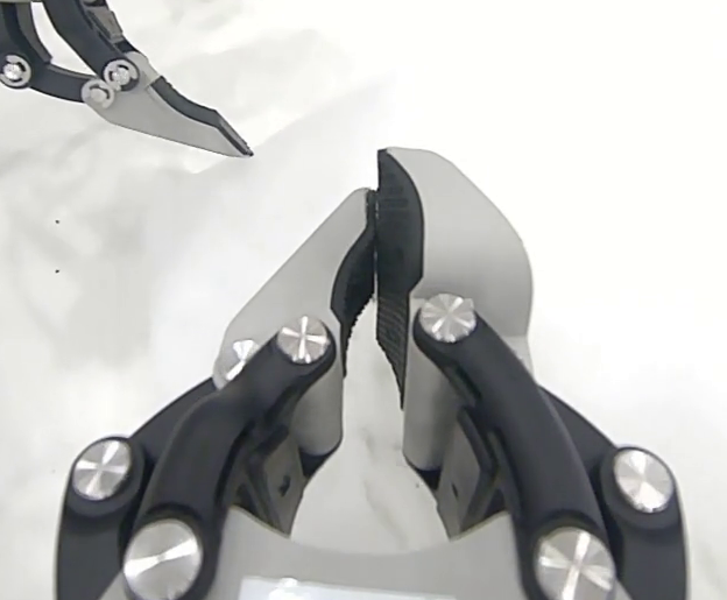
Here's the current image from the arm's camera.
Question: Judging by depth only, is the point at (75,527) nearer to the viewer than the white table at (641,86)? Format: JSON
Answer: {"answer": true}

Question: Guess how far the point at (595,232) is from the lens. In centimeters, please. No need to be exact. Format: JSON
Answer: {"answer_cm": 21}

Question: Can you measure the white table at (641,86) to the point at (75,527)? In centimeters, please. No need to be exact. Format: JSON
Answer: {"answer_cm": 26}

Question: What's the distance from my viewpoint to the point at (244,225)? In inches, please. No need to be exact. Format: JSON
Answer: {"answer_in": 8}

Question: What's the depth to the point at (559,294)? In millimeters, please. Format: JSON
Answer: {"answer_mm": 204}

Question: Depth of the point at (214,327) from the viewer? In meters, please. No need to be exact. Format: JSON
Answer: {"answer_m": 0.20}

